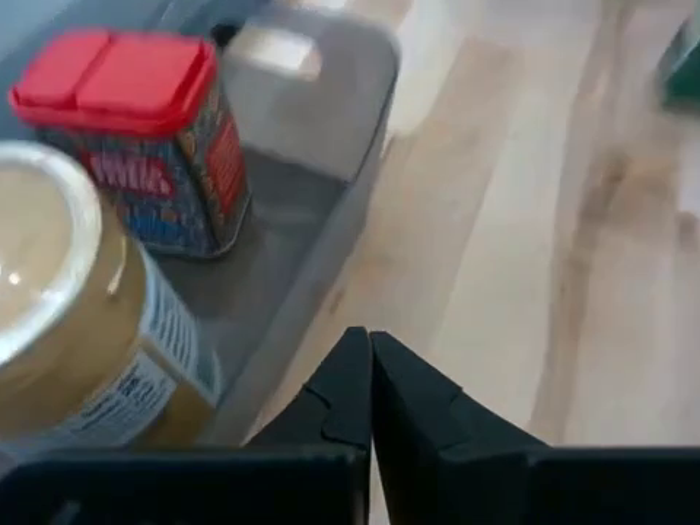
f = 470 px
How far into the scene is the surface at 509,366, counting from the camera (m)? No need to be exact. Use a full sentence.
By my estimate, the surface at 509,366 is 0.19 m from the camera.
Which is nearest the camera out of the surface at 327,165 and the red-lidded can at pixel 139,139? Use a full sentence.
Depth-wise, of the surface at 327,165 and the red-lidded can at pixel 139,139, the nearer is the red-lidded can at pixel 139,139.
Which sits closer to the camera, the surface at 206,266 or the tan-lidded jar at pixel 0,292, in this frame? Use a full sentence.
Depth-wise, of the surface at 206,266 and the tan-lidded jar at pixel 0,292, the nearer is the tan-lidded jar at pixel 0,292.
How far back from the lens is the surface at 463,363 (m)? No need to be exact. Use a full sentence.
Along the camera's viewing axis, the surface at 463,363 is 0.20 m out.
